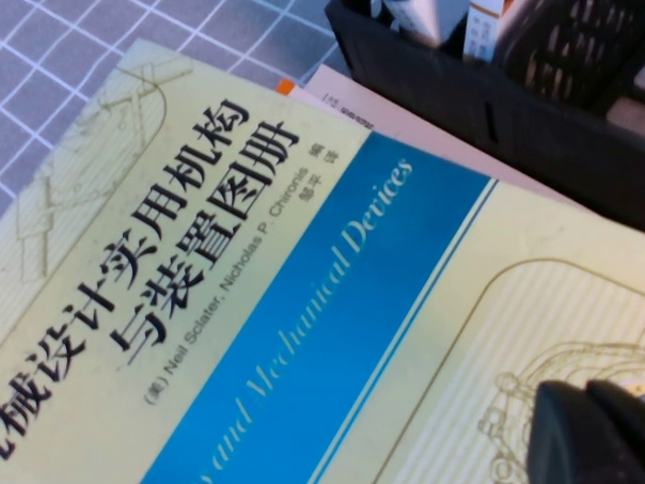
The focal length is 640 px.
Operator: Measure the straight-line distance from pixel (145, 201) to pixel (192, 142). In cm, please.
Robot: 2.7
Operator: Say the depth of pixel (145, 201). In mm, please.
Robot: 228
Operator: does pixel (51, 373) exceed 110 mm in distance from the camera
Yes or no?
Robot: yes
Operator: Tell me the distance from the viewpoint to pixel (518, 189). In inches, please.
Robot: 7.5
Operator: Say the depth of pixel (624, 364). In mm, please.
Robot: 161
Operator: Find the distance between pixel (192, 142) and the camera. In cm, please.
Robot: 23.3
